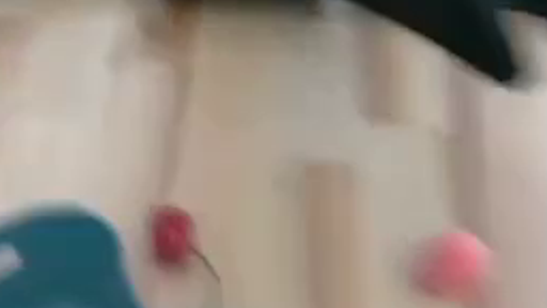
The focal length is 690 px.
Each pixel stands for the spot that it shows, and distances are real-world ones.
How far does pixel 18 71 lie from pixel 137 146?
0.089 metres

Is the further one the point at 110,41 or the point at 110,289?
the point at 110,41

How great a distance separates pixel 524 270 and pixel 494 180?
5.3 cm

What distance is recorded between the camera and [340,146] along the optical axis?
37.4 cm

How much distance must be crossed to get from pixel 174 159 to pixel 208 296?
8.1 cm

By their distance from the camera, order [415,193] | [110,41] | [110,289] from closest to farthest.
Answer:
[110,289] → [415,193] → [110,41]

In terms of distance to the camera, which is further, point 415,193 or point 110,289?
point 415,193

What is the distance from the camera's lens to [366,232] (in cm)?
33.9

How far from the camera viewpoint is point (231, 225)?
0.331 metres

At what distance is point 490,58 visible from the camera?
242mm

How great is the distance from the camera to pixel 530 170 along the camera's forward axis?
378 mm

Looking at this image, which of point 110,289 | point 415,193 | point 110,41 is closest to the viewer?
point 110,289

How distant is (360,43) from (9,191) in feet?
0.721

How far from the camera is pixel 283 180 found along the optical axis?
0.354 meters

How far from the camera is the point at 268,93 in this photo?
39.3cm

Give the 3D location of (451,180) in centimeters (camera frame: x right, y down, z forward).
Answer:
(8.8, 1.5, 36.7)

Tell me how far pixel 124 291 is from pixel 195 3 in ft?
0.749

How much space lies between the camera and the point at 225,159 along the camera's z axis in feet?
1.174

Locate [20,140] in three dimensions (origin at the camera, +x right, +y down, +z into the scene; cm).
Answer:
(-13.2, -0.8, 35.0)

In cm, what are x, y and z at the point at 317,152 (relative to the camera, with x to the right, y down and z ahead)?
(2.1, 0.1, 36.9)

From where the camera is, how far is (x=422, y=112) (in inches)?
15.64

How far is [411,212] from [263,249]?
0.251ft
